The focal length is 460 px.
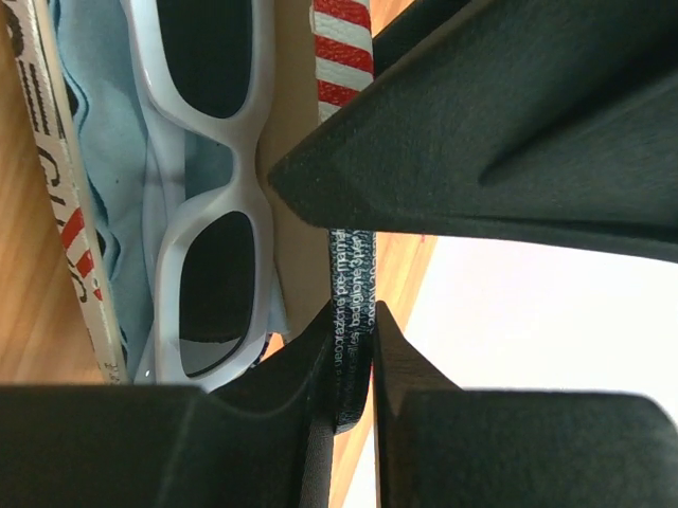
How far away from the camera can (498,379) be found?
0.643 meters

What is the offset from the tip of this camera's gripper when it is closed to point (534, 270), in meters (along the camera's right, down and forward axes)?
(0.285, 0.006, 0.506)

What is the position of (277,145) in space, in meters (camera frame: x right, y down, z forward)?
(-0.017, -0.030, 0.129)

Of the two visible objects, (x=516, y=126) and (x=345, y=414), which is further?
(x=345, y=414)

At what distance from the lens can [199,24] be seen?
0.385ft

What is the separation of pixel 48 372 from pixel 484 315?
611 mm

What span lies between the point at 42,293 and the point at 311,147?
0.312 feet

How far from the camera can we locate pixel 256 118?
0.430 ft

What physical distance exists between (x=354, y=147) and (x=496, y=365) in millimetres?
643

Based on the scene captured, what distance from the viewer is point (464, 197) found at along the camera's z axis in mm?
76

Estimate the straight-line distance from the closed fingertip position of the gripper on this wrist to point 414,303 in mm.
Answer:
506

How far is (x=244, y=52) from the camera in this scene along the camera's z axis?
122 millimetres

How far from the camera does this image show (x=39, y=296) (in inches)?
4.98

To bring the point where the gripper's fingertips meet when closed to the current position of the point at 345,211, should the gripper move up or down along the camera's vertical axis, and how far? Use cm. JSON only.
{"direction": "up", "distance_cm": 2.6}

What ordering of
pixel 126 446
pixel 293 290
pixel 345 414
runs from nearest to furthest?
pixel 126 446, pixel 345 414, pixel 293 290

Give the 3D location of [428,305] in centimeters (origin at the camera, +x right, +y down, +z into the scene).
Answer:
(13.9, 7.9, 69.3)

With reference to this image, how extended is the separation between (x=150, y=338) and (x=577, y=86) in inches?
5.28

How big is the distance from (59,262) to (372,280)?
85 millimetres

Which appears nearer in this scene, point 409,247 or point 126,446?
point 126,446

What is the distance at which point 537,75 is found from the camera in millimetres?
67

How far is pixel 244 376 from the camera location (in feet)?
0.287

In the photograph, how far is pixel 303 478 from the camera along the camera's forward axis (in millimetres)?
74

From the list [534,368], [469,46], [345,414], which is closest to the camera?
[469,46]

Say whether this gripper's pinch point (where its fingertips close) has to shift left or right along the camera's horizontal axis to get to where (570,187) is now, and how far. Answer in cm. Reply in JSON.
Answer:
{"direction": "right", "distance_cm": 3.3}

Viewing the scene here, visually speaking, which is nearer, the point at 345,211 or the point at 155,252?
the point at 345,211

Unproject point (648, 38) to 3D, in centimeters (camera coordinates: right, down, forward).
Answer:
(4.6, -3.2, 6.4)
